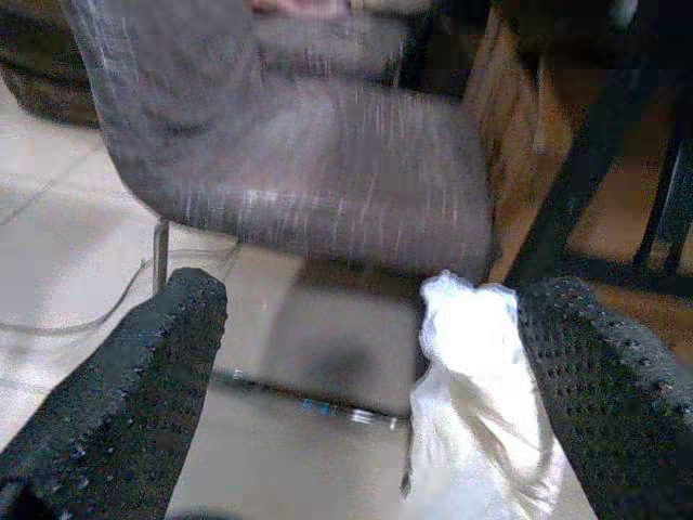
The distance between the lens and pixel (251, 46) is 75.8 centimeters.
In this photo, of pixel (353, 143) and pixel (513, 274), the one closer to the camera is pixel (513, 274).
The estimated distance from pixel (251, 46) to pixel (353, 143) is 28.8 centimeters.
A straight line from pixel (337, 384) to pixel (655, 66) would be 71.1 centimeters long.
The actual distance between pixel (513, 274) and pixel (659, 391) is close to 38.1 centimeters.
The distance between the camera and pixel (659, 391) comes out to 6.1 centimeters.
The distance from the camera to pixel (655, 66) is 28.7 centimeters.
